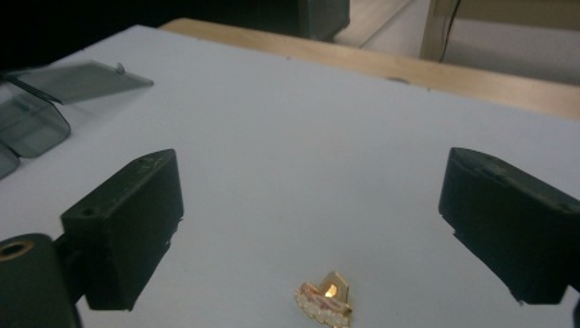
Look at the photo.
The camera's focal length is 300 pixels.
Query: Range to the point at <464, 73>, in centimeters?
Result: 39.4 cm.
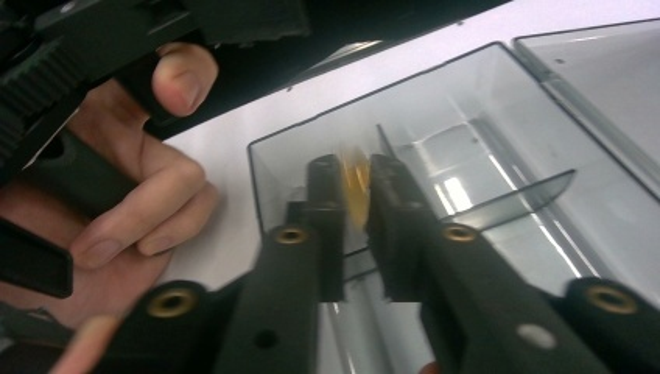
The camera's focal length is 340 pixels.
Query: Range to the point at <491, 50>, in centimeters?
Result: 14.8 cm.
